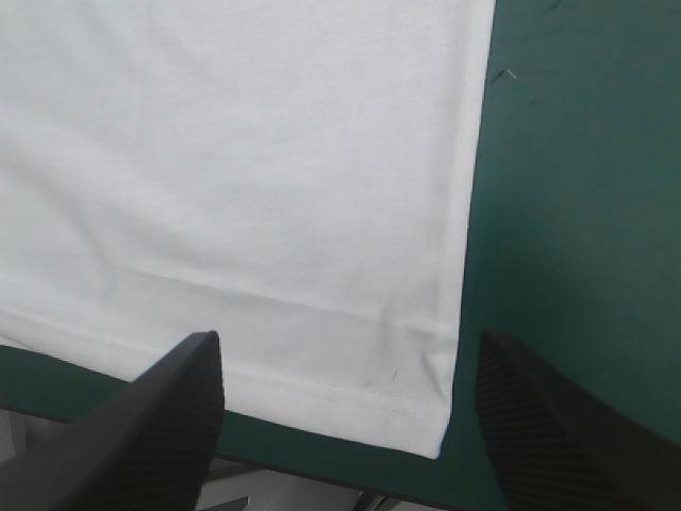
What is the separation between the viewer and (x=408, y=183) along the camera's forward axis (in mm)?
220

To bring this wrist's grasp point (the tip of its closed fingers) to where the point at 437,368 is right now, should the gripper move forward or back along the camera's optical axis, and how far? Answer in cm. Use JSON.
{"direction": "forward", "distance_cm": 9.9}

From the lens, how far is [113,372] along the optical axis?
0.267 meters

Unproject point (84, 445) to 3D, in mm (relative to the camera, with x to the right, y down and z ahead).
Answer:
(-36, 30, 75)

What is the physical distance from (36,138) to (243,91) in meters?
0.116

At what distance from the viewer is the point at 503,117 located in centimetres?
20.9

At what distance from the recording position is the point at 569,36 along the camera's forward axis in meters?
0.202

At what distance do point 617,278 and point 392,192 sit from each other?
9.3cm

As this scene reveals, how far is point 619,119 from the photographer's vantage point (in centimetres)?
19.8

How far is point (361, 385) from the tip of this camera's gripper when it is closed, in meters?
0.116

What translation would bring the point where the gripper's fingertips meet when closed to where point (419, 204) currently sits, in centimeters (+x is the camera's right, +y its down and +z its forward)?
(3.2, -4.3, 9.7)

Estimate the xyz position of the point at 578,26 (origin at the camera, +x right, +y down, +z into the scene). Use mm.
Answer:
(90, -78, 201)

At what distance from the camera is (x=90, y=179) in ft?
0.862

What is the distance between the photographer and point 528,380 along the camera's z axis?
94 millimetres

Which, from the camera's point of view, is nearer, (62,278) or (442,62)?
(442,62)

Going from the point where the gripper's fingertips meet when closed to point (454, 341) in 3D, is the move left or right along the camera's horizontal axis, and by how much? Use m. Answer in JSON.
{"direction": "right", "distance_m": 0.047}

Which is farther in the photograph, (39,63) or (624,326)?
(39,63)

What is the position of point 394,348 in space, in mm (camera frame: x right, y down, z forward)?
(24, 51, 227)

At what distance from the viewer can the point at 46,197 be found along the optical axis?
0.271 meters

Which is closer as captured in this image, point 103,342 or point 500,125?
point 500,125

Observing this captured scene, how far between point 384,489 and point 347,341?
0.066 m

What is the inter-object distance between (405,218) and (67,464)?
169 millimetres

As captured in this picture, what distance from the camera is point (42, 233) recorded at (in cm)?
27.3

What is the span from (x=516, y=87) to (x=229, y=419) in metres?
0.194

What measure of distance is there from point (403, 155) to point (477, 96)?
0.037 metres
